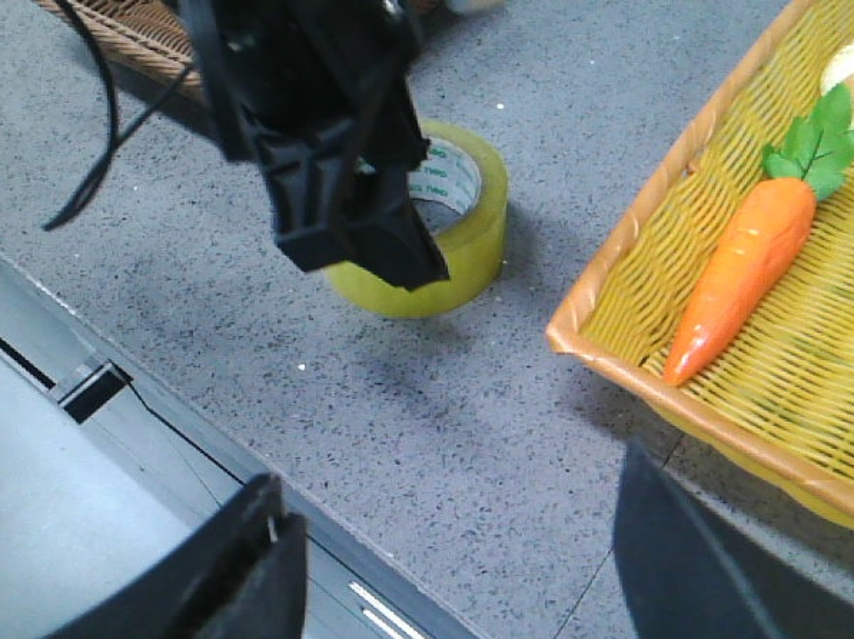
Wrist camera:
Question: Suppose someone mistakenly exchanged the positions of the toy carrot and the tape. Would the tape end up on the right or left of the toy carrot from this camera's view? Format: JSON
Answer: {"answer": "right"}

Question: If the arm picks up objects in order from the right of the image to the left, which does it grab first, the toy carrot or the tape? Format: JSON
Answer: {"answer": "the toy carrot"}

